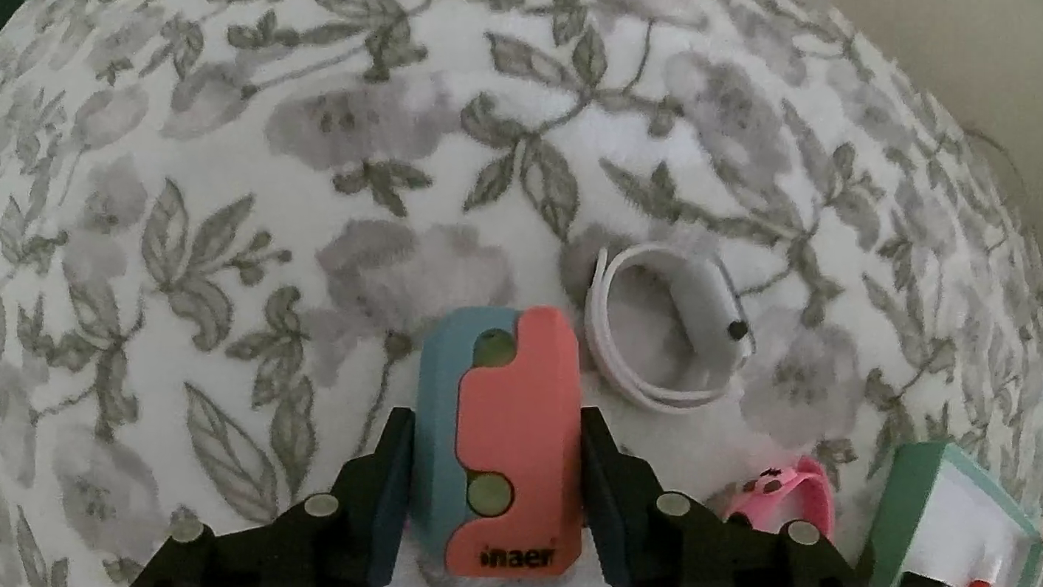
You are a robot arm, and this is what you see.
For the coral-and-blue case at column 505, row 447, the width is 0.040 metres.
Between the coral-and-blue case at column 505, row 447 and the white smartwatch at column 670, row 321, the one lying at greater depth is the white smartwatch.
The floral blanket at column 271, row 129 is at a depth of 0.162 metres.
